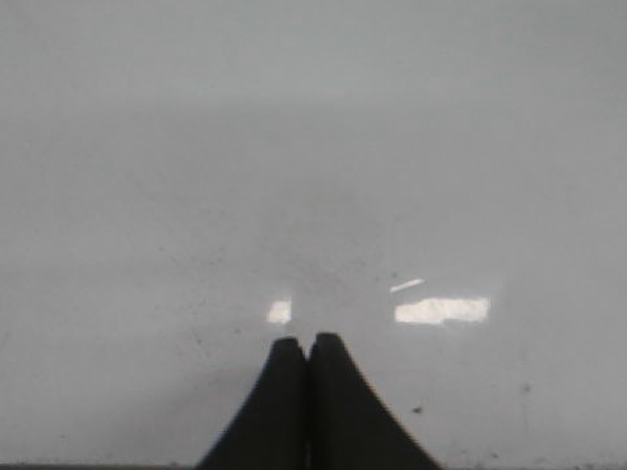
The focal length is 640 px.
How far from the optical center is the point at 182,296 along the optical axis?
153 millimetres

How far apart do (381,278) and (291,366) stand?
0.177 feet

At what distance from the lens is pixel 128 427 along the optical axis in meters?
0.151

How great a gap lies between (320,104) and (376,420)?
0.080 metres

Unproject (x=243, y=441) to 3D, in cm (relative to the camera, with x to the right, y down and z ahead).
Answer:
(-0.9, 2.5, 8.1)

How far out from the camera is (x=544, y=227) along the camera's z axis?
144 millimetres

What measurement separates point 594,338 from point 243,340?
79 mm

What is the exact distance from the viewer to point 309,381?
0.317 feet

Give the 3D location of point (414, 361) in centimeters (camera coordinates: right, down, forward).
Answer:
(2.3, 2.9, 14.8)

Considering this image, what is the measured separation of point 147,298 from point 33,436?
3.9 centimetres

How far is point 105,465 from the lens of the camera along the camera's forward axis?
0.466 ft

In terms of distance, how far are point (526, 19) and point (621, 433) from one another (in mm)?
92

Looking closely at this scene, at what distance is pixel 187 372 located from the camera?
15.3 centimetres

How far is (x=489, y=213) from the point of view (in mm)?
145

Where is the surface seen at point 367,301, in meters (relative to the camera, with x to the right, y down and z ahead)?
(0.013, 0.015, 0.151)

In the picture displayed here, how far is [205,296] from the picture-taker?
15.3 centimetres

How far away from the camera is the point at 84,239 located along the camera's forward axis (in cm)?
15.2

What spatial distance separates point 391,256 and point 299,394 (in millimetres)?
63
